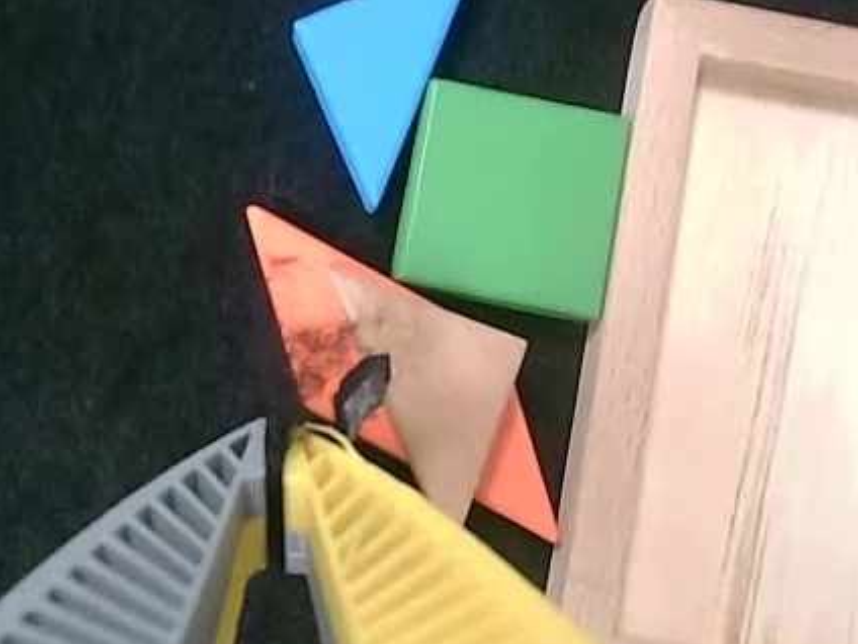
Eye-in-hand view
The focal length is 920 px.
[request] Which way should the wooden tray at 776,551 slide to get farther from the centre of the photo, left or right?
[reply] right
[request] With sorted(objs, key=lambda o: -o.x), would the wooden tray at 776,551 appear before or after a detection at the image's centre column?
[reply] before
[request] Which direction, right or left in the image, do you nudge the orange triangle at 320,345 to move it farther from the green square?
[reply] left
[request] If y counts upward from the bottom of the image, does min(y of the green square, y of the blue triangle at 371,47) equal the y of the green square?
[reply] yes
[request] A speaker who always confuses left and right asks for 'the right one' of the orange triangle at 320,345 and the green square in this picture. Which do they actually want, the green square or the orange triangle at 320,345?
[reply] the orange triangle
